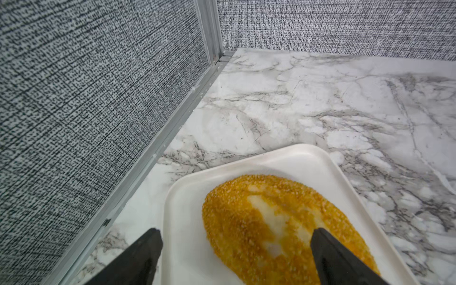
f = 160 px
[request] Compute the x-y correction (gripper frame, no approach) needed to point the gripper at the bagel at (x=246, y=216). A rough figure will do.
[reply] 1 cm to the right; 2 cm down
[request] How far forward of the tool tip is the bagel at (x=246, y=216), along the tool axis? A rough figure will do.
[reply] About 3 cm
